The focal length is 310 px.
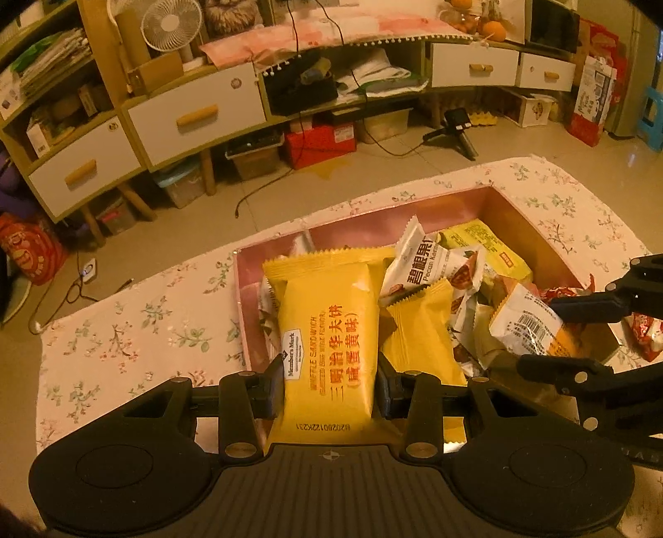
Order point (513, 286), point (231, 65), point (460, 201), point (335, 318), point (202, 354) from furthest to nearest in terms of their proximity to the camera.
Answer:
1. point (231, 65)
2. point (460, 201)
3. point (202, 354)
4. point (513, 286)
5. point (335, 318)

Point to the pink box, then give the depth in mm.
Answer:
[419,209], 263 mm

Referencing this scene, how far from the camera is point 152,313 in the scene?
27.2 centimetres

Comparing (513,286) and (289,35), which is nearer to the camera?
(513,286)

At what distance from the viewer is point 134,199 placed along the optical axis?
0.816 m

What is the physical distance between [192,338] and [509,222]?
0.310m

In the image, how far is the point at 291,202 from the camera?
2.849ft

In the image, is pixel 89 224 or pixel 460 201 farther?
pixel 89 224

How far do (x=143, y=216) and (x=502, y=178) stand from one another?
1040 millimetres

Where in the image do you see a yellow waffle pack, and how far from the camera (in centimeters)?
[329,343], 12.9 centimeters

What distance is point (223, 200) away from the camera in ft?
3.000

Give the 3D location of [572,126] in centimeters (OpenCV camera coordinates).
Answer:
(120.7, -81.1, 105.1)

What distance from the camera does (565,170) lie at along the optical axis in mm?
895

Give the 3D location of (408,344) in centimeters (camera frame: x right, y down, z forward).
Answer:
(4.3, 3.3, 17.0)

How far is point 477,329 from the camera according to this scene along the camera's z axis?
19.8 cm

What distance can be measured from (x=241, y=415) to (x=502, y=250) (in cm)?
24.3

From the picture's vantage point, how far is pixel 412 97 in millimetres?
907

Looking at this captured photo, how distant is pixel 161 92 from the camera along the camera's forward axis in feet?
1.961

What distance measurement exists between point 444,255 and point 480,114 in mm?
1293
